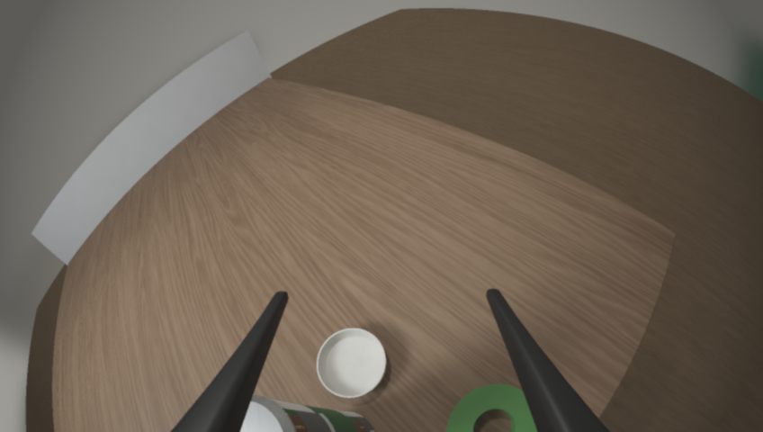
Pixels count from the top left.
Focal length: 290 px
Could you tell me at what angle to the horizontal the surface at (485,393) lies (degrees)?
~0 degrees
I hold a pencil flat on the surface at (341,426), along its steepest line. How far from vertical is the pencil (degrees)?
~0 degrees
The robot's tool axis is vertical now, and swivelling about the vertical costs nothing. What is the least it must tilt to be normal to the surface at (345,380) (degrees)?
~0 degrees
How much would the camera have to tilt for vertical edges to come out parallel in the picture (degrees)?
~47 degrees
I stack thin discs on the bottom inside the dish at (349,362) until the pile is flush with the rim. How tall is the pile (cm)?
~1.1 centimeters
